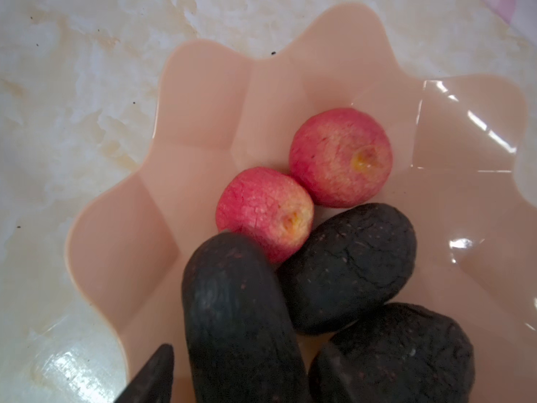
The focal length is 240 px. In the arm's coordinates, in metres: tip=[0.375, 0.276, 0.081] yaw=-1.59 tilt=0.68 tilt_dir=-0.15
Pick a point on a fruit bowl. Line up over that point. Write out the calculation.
Fruit bowl: pixel (504, 272)
Where the gripper would land: (242, 356)
Gap right in the image ≈ 0.157 m
Gap up in the image ≈ 0.029 m
Image right, in the arm's axes = (cos(yaw), sin(yaw)) = (cos(-1.59), sin(-1.59)) = (-0.019, -1.000)
Image up, in the arm's axes = (-sin(yaw), cos(yaw)) = (1.000, -0.019)
Move = gap right × image right + gap up × image up = 0.157 × (-0.019, -1.000) + 0.029 × (1.000, -0.019) = (0.026, -0.158) m
Target = tip + move = (0.375, 0.276) + (0.026, -0.158) = (0.401, 0.118) m
Length of the move = √(0.026² + (-0.158)²) = 0.160 m
Lined up before the move (within 0.02 m)? 0.160 ≥ 0.02, so no
